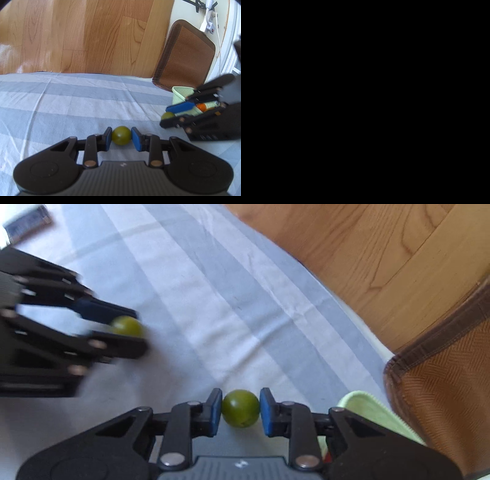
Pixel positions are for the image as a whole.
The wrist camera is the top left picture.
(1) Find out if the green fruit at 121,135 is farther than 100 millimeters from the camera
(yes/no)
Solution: Yes.
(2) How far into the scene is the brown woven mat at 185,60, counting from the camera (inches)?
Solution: Roughly 16.6 inches.
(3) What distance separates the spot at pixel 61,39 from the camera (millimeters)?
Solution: Roughly 279 millimeters.
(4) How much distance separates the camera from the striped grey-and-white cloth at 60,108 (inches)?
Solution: Roughly 7.1 inches.
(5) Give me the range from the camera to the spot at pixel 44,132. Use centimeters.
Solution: Roughly 13.1 centimeters.
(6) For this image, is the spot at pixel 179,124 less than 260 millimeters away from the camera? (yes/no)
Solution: Yes.
